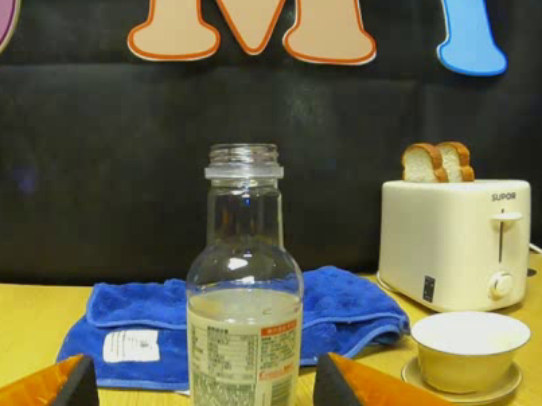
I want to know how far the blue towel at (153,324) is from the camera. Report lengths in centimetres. 41.2 cm
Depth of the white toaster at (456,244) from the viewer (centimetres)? 42.1 cm
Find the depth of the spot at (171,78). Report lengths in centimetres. 52.5 cm
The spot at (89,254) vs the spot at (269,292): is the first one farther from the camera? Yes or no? Yes
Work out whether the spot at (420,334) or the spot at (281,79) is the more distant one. The spot at (281,79)
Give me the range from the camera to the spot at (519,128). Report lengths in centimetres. 65.7 cm
